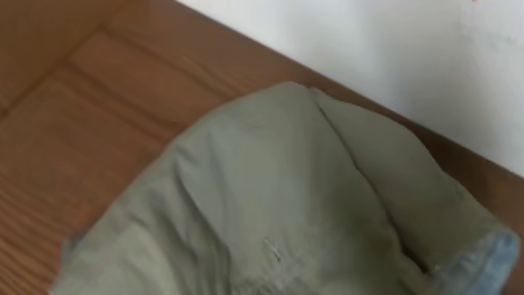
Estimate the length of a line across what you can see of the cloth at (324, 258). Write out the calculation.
Real size ~ 30.3 cm
Opposite edges: (66, 258), (515, 258)
Size in the image = 515 - 66 = 449 px
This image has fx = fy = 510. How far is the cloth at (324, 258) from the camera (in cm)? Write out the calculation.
Distance from the camera = focal length * real size / size in the image = 510 * 30.3 / 449 = 34.4 cm
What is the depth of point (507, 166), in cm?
47.8
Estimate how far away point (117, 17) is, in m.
0.57
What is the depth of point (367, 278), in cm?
36.2
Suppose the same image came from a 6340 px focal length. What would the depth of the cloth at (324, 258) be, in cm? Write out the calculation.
Distance from the camera = focal length * real size / size in the image = 6340 * 30.3 / 449 = 427.8 cm
